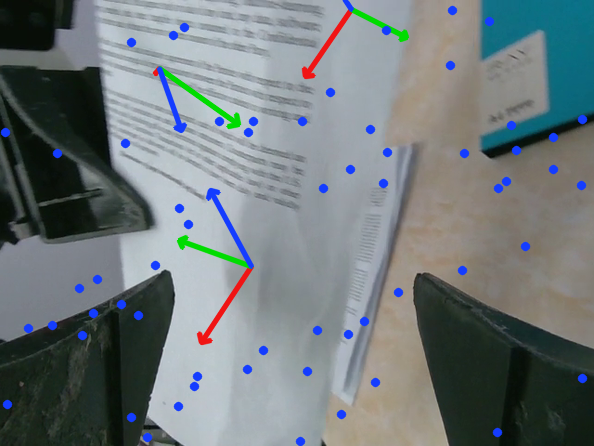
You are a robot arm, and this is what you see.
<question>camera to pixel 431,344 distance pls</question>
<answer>130 millimetres</answer>
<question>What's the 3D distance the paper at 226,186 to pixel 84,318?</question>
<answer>72 millimetres</answer>
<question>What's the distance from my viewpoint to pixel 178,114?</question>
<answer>161 millimetres</answer>
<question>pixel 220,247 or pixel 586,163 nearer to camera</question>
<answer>pixel 220,247</answer>
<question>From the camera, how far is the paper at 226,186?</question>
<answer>155 millimetres</answer>
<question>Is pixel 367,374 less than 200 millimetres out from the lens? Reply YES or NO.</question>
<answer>NO</answer>
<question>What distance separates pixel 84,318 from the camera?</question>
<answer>100 millimetres</answer>
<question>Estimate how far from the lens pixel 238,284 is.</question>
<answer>165 millimetres</answer>
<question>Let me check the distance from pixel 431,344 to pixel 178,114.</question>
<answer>127 millimetres</answer>
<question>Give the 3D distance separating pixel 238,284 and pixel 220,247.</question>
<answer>17 millimetres</answer>
